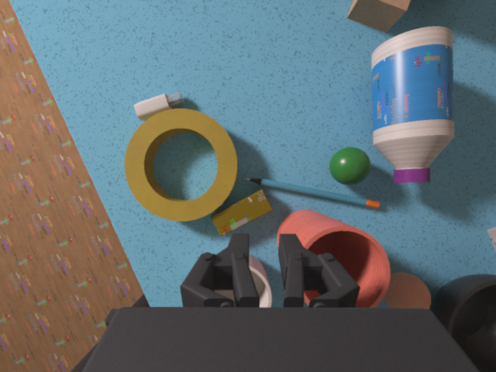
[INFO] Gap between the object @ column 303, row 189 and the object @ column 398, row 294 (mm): 70
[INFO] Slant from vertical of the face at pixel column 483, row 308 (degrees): 89
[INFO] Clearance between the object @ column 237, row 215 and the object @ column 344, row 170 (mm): 72
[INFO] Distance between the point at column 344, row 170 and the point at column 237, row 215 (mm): 117
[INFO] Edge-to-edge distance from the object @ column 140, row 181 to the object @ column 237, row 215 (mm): 3
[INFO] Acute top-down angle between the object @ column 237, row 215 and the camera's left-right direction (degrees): 27
